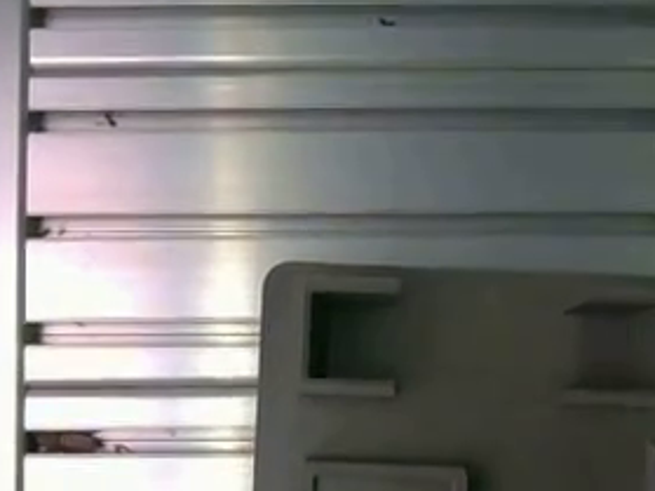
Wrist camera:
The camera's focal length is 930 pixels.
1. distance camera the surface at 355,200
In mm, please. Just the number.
348
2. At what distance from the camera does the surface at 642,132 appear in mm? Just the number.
349
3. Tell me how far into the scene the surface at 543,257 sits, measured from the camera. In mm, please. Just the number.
342
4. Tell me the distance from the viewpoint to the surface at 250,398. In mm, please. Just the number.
339
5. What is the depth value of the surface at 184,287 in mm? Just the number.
345
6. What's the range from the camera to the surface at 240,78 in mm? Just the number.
356
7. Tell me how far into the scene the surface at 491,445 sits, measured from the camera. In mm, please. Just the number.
327
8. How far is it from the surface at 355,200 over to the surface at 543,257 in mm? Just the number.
73
